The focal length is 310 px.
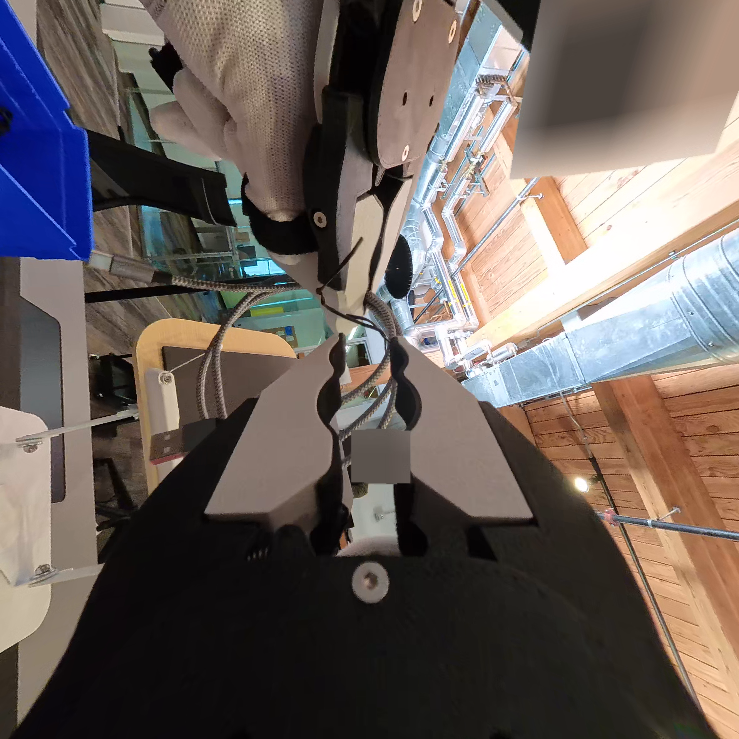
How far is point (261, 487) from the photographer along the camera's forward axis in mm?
68

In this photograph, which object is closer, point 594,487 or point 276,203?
point 276,203

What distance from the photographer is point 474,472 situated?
7.2 cm

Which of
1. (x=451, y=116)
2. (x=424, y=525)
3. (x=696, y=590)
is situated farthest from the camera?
(x=451, y=116)

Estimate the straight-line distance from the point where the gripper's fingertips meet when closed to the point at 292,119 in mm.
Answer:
89

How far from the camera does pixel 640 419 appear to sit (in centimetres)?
201.5

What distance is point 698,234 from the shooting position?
1.462m

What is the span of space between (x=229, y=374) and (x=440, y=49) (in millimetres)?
365

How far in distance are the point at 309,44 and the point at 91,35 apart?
15.955 feet

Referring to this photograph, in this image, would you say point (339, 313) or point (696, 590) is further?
point (696, 590)

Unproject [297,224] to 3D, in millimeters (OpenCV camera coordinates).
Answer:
(-31, -63, 134)

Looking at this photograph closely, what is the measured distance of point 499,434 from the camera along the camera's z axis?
0.082 meters

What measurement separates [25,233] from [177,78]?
33.4 centimetres

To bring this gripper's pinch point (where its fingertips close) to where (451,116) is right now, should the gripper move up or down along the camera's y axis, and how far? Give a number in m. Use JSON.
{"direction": "up", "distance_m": 2.118}

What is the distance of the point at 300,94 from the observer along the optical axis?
0.348 ft

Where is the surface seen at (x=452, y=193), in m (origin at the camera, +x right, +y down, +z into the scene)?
(0.827, -1.753, 3.093)

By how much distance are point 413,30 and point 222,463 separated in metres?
0.136

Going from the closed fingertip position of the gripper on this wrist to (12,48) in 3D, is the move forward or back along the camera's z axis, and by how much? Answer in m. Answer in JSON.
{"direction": "forward", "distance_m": 0.180}

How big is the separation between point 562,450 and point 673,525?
4.302 ft

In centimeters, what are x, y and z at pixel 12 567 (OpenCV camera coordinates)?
(-34.6, 19.2, 30.0)

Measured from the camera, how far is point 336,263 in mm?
132

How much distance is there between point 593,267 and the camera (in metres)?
1.827

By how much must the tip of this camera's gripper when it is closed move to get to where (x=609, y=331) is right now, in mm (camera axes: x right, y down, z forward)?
(1187, -171, 1381)

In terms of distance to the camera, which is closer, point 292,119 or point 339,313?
point 292,119

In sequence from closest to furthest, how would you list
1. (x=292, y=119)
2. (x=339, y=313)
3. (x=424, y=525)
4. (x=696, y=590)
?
1. (x=424, y=525)
2. (x=292, y=119)
3. (x=339, y=313)
4. (x=696, y=590)

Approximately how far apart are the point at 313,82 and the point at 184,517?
0.445 ft

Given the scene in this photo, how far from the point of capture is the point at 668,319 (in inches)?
50.77
